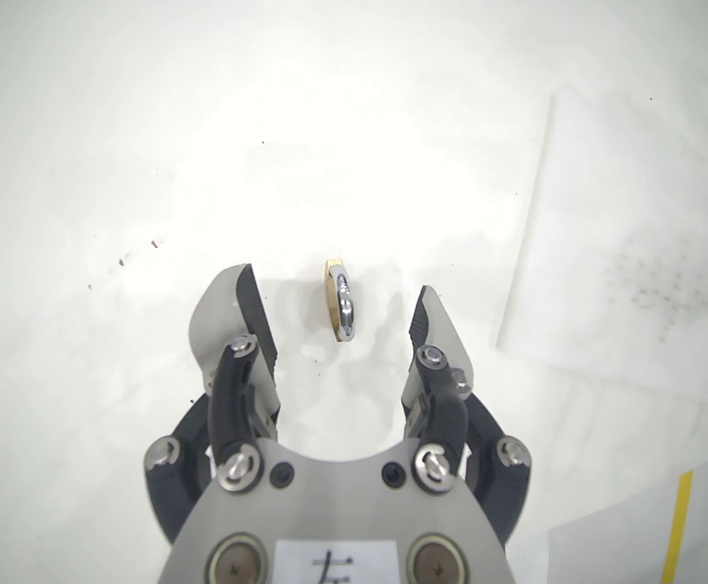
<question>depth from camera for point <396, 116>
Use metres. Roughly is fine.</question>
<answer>That's 0.17 metres.</answer>
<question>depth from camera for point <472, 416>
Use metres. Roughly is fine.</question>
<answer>That's 0.08 metres.</answer>
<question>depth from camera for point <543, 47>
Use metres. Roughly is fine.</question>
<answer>That's 0.18 metres.</answer>
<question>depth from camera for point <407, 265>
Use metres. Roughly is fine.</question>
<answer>That's 0.18 metres.</answer>
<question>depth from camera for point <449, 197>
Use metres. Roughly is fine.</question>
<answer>That's 0.18 metres.</answer>
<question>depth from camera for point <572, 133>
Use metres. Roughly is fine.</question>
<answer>That's 0.18 metres.</answer>
